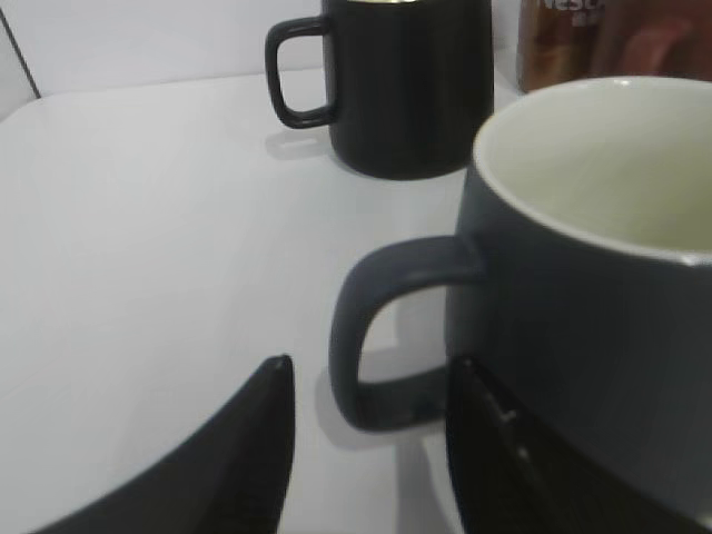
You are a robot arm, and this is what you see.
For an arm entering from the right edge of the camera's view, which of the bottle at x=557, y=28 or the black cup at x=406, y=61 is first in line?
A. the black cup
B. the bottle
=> B. the bottle
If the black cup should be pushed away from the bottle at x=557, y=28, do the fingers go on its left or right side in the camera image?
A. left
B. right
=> B. right
